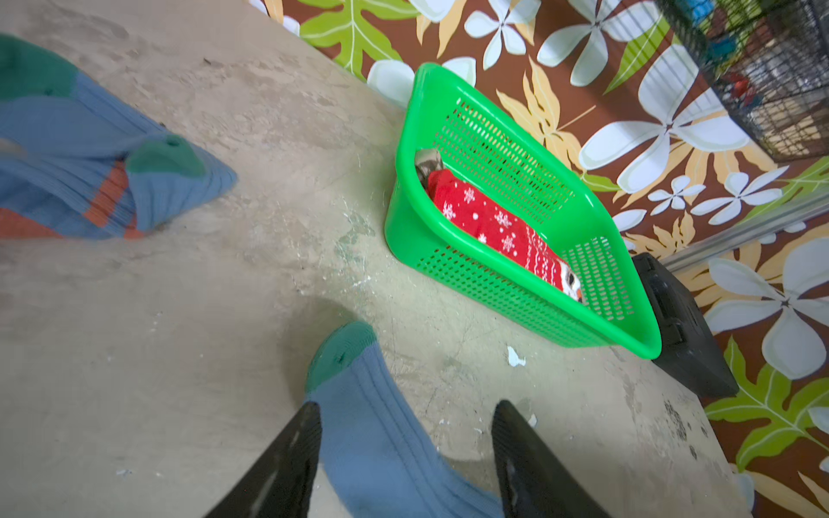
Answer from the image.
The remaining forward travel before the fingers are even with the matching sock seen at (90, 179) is 10.4 centimetres.
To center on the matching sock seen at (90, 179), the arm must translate left.
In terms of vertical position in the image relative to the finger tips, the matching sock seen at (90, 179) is further up.
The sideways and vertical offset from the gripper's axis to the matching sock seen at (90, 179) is 18.4 centimetres left and 4.9 centimetres up.
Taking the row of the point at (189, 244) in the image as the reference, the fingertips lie below it.
